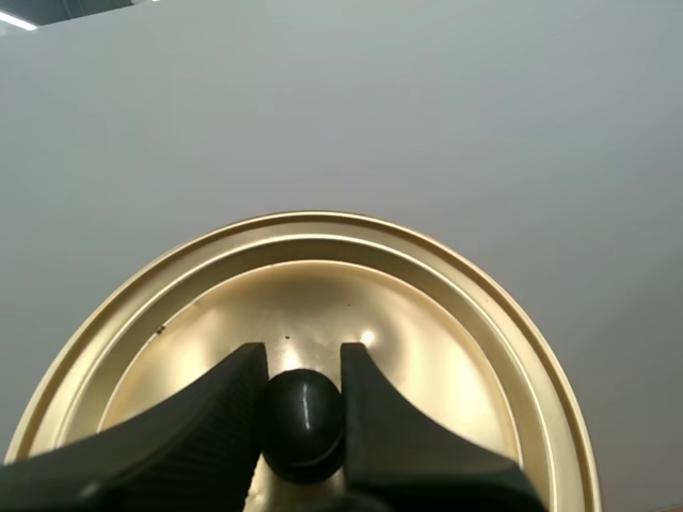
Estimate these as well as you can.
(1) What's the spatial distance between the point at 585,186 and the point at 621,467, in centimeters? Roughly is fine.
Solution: Around 43 cm.
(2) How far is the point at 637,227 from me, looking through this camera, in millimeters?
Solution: Around 478 mm.
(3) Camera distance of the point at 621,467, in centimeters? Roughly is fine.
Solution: Around 59 cm.
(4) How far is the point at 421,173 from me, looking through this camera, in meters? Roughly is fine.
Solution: Around 0.43 m.
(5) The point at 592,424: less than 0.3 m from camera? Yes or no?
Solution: No.
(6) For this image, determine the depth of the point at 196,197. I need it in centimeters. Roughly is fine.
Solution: Around 41 cm.
